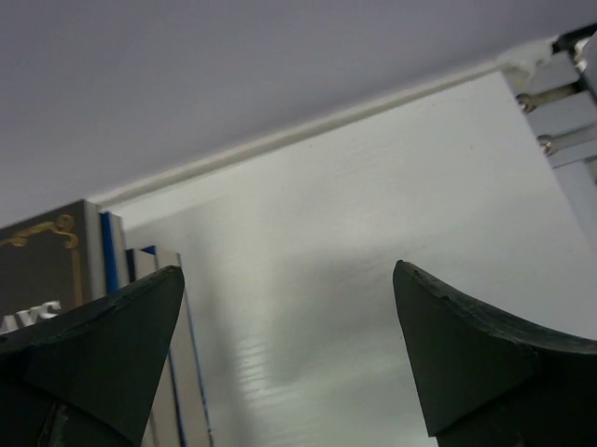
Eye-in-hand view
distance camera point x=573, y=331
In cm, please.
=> 18.1 centimetres
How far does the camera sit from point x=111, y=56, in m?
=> 0.153 metres
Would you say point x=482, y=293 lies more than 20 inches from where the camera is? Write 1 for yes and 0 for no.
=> 0
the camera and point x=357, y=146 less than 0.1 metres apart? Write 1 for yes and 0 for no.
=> 0
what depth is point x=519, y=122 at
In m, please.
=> 0.212 metres
